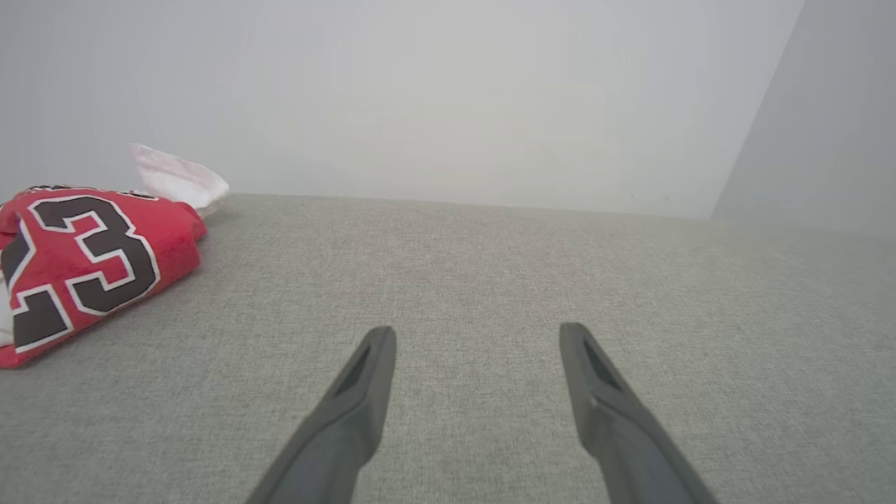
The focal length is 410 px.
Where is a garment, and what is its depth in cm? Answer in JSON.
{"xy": [73, 257], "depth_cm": 21.6}
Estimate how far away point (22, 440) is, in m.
0.180
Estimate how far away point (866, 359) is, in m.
0.288
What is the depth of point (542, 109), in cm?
62.5
